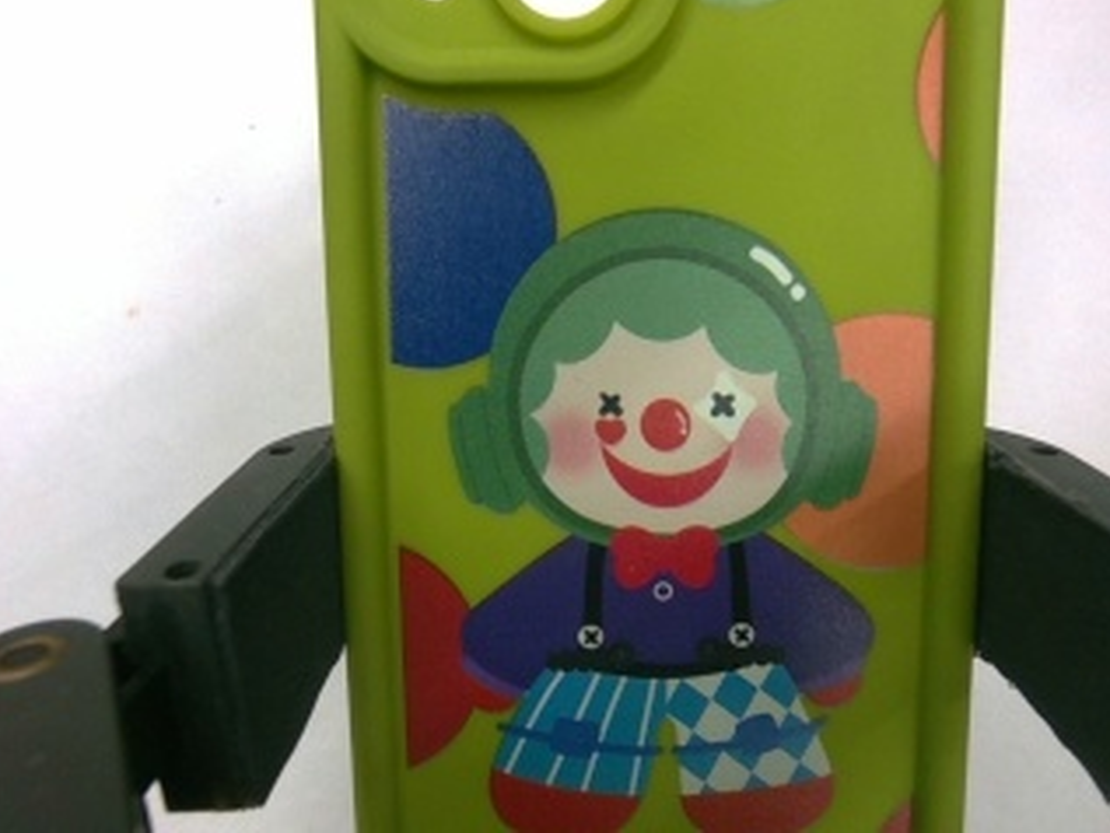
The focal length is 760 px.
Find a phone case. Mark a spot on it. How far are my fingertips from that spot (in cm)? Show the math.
Where the fingertips would meet: at (653, 463), depth ≈ 11.4 cm
Phone case: at (656, 180), depth ≈ 7.7 cm
Ahead = object depth − fingertip depth = 7.7 − 11.4 = -3.7 cm
Right of the fingertips ≈ -0.3 cm
Down from the fingertips ≈ -3.1 cm
Distance = √(ahead² + right² + down²) = √((-3.7)² + (-0.3)² + (-3.1)²) = 4.8 cm
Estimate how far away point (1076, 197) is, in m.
0.192
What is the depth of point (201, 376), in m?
0.172
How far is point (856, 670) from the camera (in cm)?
8.5
